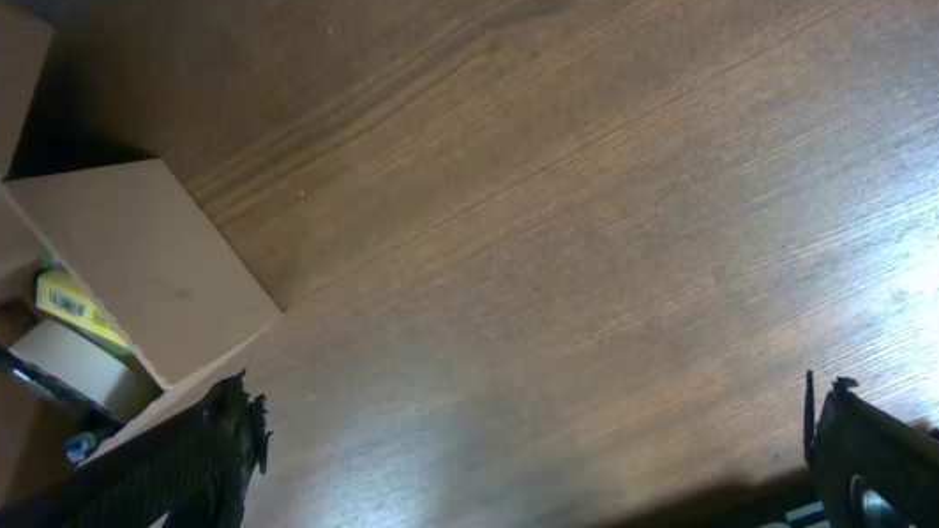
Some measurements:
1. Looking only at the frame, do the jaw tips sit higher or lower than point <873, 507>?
higher
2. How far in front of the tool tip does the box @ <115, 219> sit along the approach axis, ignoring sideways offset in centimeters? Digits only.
21.9
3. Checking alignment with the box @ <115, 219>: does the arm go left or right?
left
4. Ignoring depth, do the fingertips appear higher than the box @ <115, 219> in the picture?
no
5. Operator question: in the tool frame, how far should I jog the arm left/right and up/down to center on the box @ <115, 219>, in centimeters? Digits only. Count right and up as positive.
-24.2, -7.0
